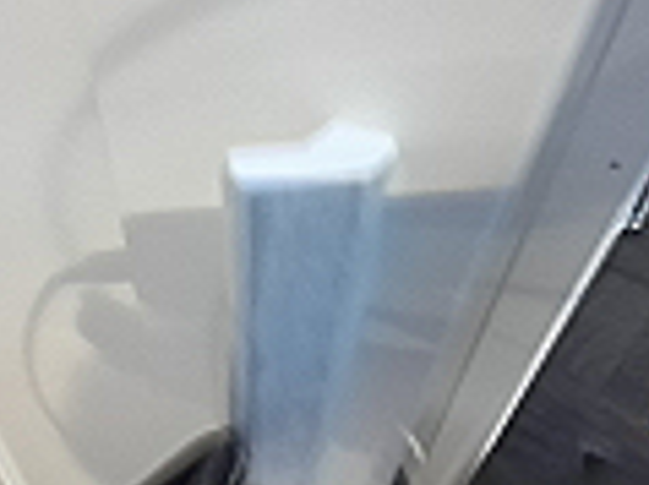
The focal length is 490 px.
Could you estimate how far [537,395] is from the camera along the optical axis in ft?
4.52

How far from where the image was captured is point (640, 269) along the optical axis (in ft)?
6.16

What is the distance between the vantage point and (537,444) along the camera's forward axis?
1.26 meters

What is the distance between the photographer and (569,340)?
1.55 meters
